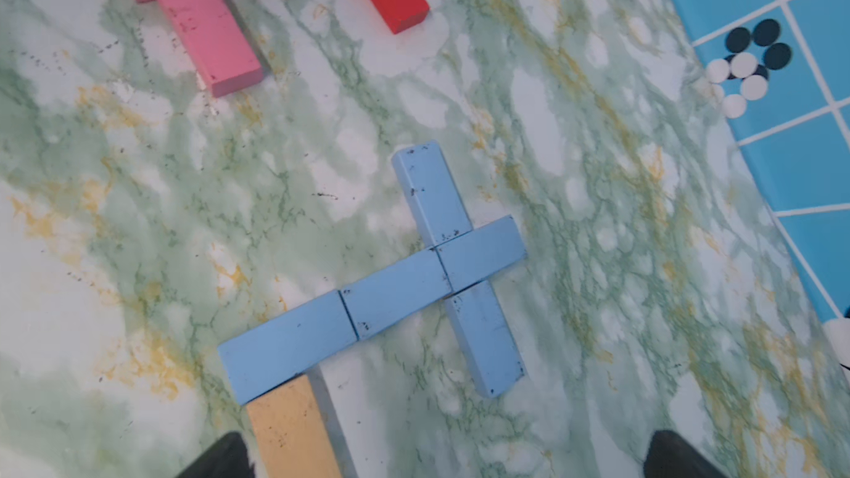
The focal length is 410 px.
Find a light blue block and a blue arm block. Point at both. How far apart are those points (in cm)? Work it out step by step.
Light blue block: pixel (487, 249), depth ~ 26.5 cm
Blue arm block: pixel (422, 169), depth ~ 26.0 cm
Offset across the image ~ 6.3 cm
Depth offset = 26.5 - 26.0 = 0.5 cm
Total distance = sqrt(offset across the image**2 + depth offset**2) = sqrt(6.3**2 + 0.5**2) = 6.3 cm
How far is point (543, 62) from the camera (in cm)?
34.6
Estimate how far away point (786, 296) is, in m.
0.423
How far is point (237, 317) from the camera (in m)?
0.212
